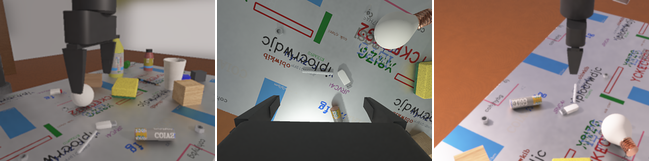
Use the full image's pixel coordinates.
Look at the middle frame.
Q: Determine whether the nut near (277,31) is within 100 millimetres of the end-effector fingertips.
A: no
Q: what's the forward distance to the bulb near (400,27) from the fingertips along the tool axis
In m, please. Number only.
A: 0.057
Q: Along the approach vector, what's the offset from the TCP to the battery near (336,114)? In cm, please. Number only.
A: 9.1
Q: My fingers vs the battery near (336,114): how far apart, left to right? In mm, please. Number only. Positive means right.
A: 30
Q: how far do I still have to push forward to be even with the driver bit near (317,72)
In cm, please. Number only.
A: 11.0
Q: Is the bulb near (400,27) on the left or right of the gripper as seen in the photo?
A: right
